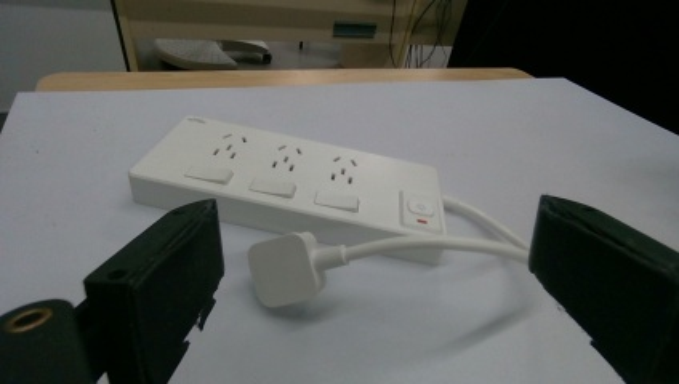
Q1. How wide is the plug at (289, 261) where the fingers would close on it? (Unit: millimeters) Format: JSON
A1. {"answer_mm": 35}

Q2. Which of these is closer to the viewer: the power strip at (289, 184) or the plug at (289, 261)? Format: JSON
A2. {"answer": "plug"}

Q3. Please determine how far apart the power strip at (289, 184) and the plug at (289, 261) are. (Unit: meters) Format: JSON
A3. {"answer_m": 0.070}

